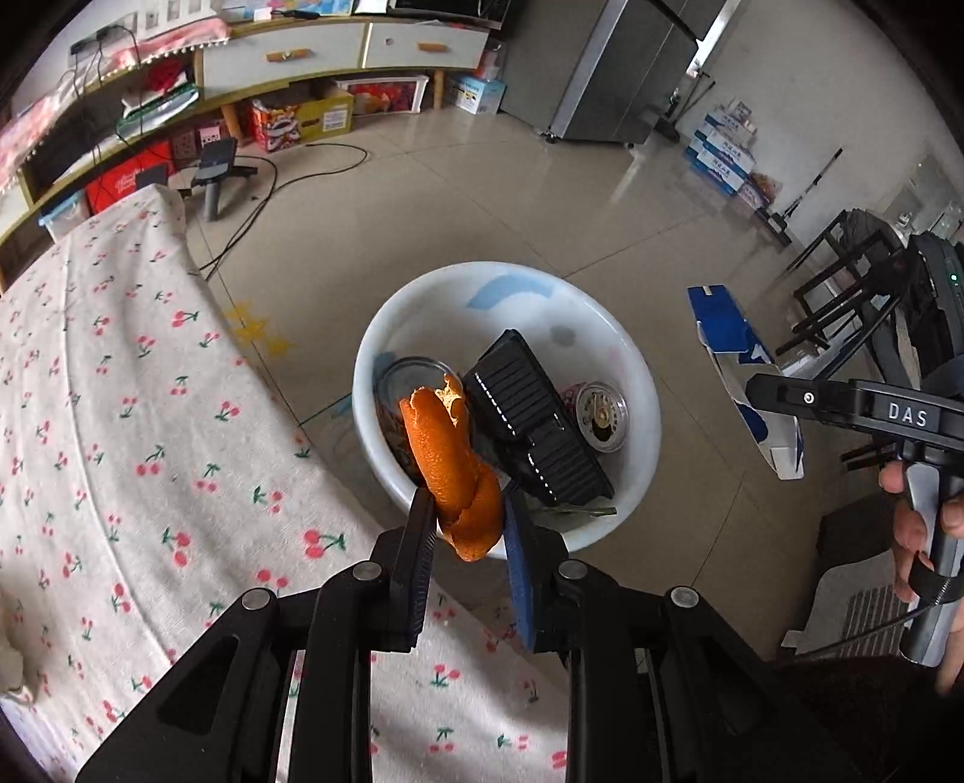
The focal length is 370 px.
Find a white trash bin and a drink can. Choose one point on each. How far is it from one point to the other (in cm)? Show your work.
White trash bin: pixel (627, 368), depth: about 24.6 cm
Drink can: pixel (601, 417), depth: about 23.2 cm
Offset across the image: about 4.3 cm
Depth offset = 24.6 - 23.2 = 1.4 cm
Straight-line distance = sqrt(offset across the image^2 + depth offset^2) = sqrt(4.3^2 + 1.4^2) = 4.5 cm
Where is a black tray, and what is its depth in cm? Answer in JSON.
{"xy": [534, 434], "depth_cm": 20.6}
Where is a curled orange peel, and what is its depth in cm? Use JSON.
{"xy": [452, 464], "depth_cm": 10.7}
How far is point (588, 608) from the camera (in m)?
0.064
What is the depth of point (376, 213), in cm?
66.1
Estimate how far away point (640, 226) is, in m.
1.008
